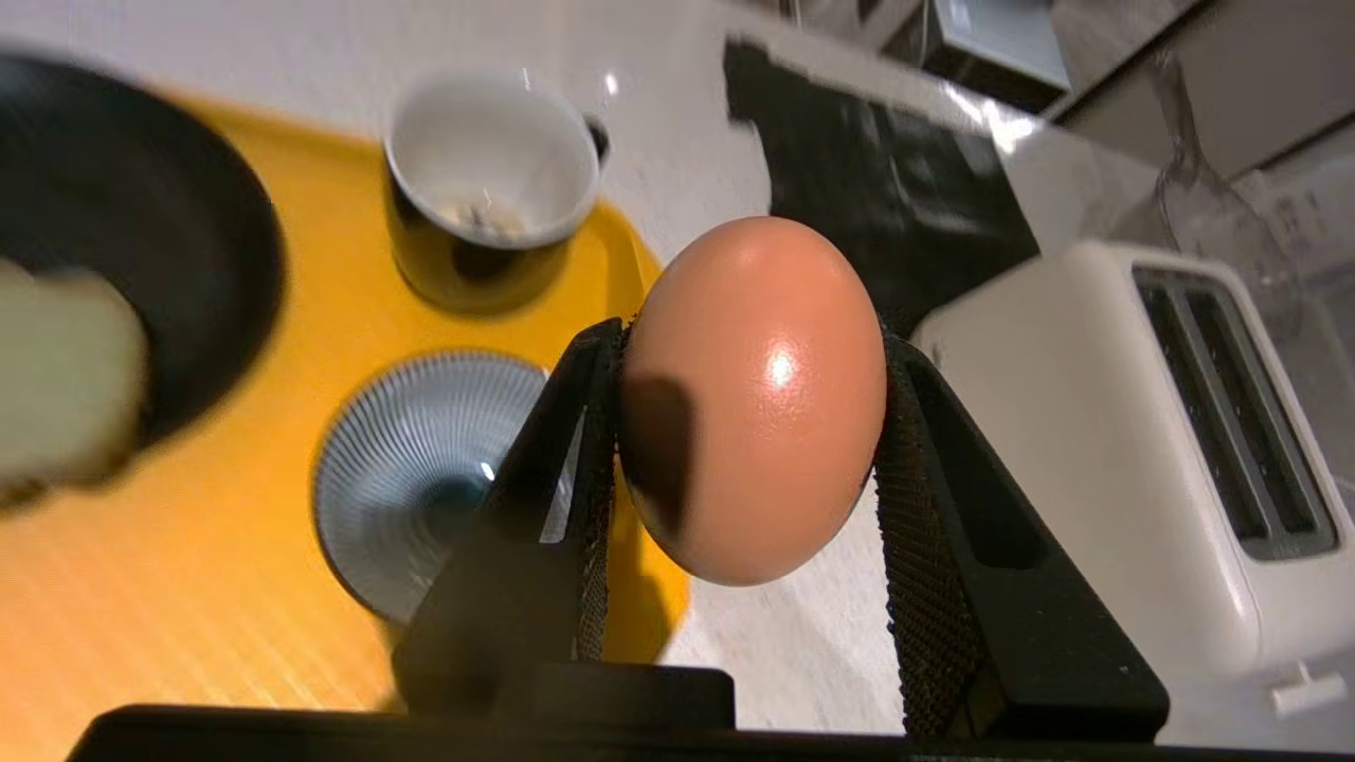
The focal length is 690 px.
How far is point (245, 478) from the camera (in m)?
0.265
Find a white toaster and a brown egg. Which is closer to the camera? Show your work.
White toaster: pixel (1103, 356), depth ≈ 31.6 cm
Brown egg: pixel (755, 350), depth ≈ 10.0 cm
Depths: 10.0 < 31.6
Closer: brown egg
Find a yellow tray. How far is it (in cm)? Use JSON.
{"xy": [176, 604], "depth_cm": 24.2}
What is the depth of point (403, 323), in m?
0.313
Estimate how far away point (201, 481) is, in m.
0.259
